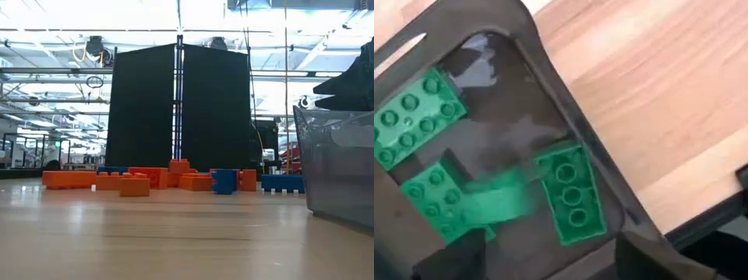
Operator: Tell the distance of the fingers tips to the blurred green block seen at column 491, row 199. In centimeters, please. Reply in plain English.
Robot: Straight-line range from the fingertips to the blurred green block seen at column 491, row 199: 10.3 centimeters.
